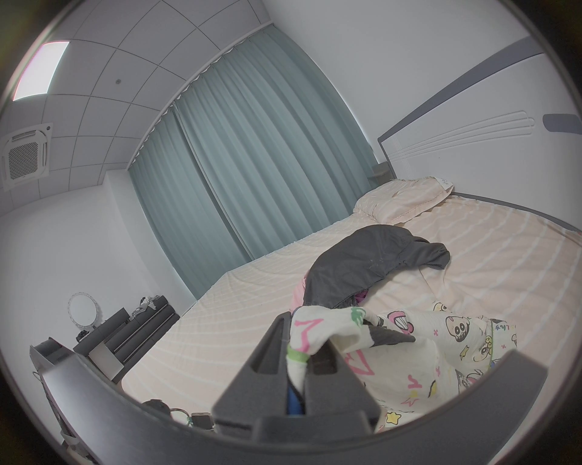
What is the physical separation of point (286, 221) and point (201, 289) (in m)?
1.849

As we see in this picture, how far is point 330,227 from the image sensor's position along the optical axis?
1233 millimetres

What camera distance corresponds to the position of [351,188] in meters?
1.537

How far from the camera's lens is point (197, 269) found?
2.139m

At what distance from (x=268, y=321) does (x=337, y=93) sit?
194.4 centimetres

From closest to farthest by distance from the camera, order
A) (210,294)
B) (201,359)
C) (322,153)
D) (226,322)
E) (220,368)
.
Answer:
(220,368), (201,359), (226,322), (210,294), (322,153)

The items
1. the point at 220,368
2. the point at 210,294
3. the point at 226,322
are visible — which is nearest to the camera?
the point at 220,368

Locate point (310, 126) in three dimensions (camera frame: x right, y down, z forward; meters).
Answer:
(0.203, -1.059, 1.377)

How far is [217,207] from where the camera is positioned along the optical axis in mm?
1793

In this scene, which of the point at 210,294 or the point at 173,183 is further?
the point at 173,183

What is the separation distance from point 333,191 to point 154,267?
282.0cm

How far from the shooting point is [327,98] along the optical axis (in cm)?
126.0

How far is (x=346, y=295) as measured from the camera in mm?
369

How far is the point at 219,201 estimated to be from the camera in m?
1.758

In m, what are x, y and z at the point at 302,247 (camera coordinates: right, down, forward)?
(0.091, 0.108, 1.121)

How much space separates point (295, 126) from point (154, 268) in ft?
9.275

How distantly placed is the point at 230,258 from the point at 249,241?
38.0 cm

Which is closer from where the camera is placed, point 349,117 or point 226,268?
point 349,117

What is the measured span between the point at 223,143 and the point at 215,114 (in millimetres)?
403

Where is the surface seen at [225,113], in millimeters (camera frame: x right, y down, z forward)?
(-740, -1356, 1444)

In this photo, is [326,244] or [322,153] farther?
[322,153]

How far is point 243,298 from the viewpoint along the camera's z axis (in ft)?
2.756

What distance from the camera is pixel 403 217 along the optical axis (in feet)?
2.051
